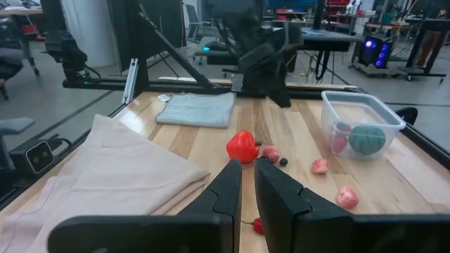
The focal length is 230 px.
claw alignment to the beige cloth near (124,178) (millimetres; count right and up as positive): [-177, -150]
